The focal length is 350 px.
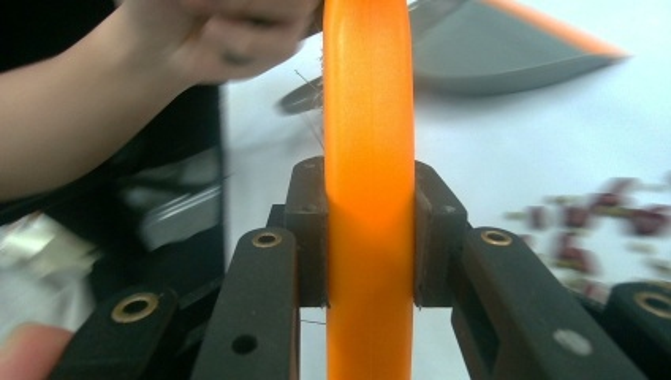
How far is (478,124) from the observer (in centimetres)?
26.0

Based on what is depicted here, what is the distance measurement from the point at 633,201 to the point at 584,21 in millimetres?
194

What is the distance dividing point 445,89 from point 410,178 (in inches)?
8.90

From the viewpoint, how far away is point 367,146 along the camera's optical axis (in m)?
0.078

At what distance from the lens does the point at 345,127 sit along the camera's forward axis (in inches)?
3.03

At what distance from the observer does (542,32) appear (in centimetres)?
29.7

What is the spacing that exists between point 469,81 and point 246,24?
16.5cm

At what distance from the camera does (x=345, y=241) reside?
3.17 inches

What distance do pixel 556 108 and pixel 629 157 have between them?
0.059 m

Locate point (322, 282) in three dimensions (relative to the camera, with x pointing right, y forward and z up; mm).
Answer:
(-3, 78, -21)

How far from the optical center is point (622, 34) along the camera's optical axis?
0.270 meters

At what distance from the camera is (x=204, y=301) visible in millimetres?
69

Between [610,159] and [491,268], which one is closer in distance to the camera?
[491,268]

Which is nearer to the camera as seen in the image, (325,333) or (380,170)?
(380,170)

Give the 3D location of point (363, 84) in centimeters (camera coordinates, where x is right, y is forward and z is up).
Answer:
(0.6, 7.5, 2.3)

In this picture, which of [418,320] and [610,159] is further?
[610,159]

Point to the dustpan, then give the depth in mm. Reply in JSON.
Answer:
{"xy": [507, 48], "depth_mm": 303}

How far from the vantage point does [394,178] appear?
7.9cm

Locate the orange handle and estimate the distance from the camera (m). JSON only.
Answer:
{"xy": [367, 102], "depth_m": 0.076}
